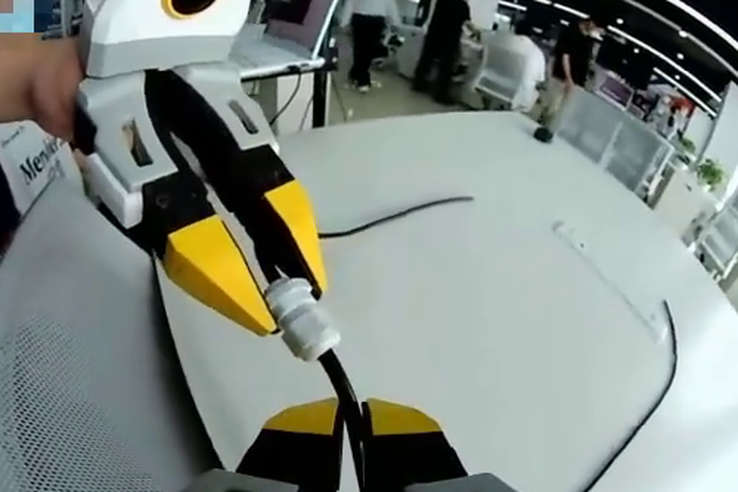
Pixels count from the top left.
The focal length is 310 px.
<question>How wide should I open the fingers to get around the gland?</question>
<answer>About 1.8 cm.</answer>
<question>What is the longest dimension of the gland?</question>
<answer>About 3.2 cm.</answer>
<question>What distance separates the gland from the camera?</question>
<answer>About 11.0 cm.</answer>
